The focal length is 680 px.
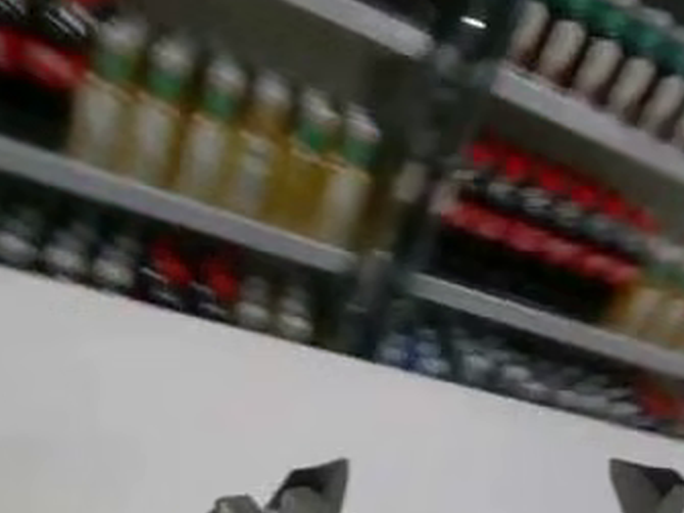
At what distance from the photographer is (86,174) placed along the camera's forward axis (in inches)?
39.66

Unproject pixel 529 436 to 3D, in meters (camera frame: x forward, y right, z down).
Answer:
(0.580, 0.169, 0.161)

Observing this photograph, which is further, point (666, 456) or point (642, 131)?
point (642, 131)

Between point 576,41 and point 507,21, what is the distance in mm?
219

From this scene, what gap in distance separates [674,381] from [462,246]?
0.678 metres

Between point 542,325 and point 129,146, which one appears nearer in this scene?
point 129,146

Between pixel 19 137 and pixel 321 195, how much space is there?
42.0 centimetres

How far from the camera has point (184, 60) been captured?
3.339 ft

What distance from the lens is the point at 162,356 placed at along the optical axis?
500mm

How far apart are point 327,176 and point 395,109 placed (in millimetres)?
159

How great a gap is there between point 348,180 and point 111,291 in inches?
15.68

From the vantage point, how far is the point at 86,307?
0.527 metres

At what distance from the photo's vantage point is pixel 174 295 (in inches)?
43.20

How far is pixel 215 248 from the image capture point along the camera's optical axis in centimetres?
121.9

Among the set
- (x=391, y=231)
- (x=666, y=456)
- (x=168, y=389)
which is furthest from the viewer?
(x=391, y=231)

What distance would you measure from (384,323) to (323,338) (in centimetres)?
13.4

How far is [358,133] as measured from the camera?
1079 millimetres

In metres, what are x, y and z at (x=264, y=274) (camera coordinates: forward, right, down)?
(1.289, -0.139, 0.036)

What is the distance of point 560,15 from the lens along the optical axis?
106.6 cm

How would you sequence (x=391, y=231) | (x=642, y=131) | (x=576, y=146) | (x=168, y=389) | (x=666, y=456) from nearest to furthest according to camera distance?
(x=168, y=389) → (x=666, y=456) → (x=391, y=231) → (x=642, y=131) → (x=576, y=146)

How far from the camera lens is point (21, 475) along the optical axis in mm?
357

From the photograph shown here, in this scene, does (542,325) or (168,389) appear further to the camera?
(542,325)

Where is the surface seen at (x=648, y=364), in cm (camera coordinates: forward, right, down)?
(124.2, 60.1, 21.0)
